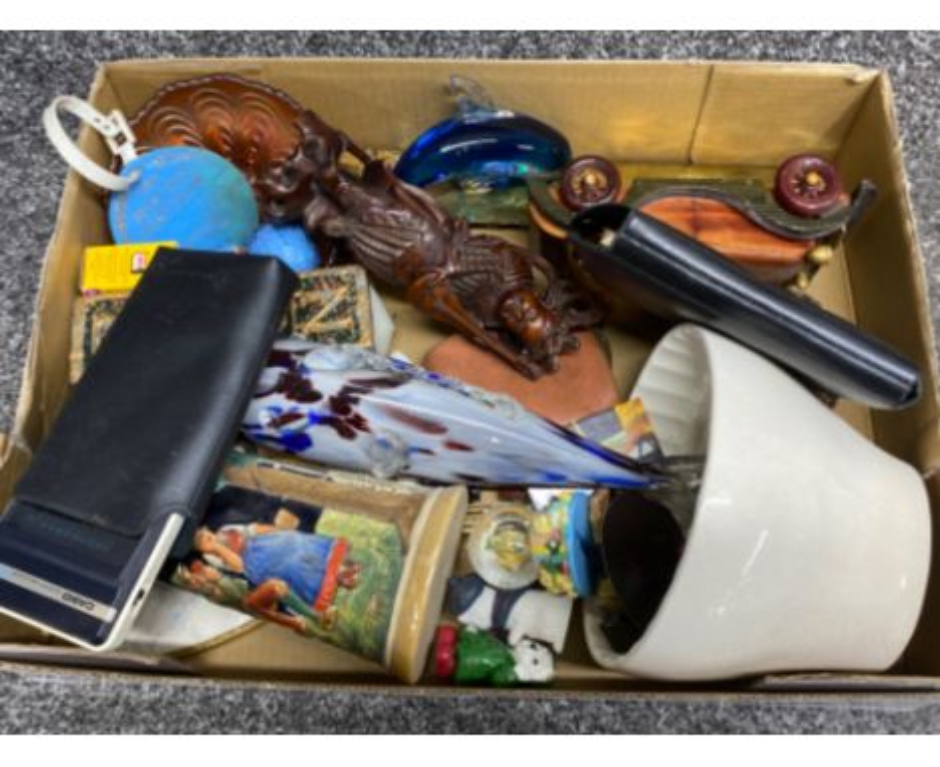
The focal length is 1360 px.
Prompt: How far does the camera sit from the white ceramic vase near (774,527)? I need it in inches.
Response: Approximately 22.9 in.

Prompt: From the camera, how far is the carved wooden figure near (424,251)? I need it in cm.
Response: Approximately 71.5 cm.

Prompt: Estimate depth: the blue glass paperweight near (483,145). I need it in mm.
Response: Approximately 745 mm.

